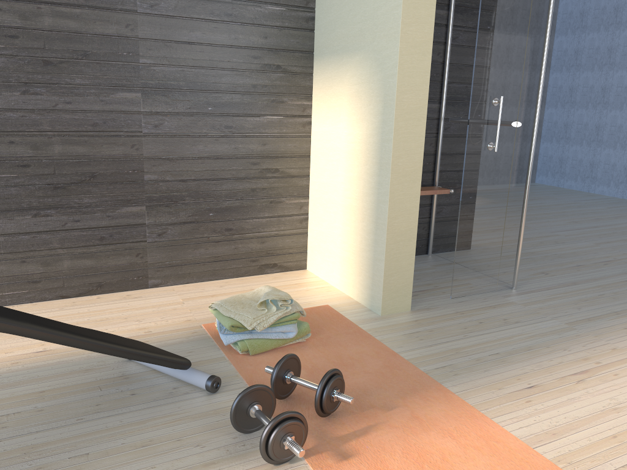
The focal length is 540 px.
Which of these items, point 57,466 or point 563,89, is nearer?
point 57,466

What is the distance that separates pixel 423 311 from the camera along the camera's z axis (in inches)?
117

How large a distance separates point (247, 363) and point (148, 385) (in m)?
0.41

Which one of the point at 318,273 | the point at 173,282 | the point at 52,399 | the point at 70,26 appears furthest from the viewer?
the point at 318,273

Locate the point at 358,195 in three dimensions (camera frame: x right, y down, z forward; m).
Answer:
(0.25, -0.22, 3.00)

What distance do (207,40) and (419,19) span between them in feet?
3.86

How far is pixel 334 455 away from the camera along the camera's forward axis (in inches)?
68.7

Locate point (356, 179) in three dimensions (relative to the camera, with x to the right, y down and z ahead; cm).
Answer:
(24, -31, 301)

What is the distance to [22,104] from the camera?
8.79ft

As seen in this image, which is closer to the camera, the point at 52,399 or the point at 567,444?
the point at 567,444

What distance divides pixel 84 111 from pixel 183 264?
40.0 inches

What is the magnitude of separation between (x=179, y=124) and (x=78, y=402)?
1.63m

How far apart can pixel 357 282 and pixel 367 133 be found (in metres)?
0.83

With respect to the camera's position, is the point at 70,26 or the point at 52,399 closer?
the point at 52,399

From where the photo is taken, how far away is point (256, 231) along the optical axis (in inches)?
135

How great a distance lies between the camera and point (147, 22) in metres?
2.85

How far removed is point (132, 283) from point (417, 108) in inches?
73.3

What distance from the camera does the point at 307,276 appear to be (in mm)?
3503

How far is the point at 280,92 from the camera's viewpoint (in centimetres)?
328

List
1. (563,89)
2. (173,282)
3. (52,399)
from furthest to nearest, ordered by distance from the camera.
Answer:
(563,89), (173,282), (52,399)

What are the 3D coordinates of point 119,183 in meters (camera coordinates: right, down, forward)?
(-1.07, -0.28, 2.98)

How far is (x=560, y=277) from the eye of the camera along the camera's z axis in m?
3.68

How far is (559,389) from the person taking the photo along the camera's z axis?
221cm
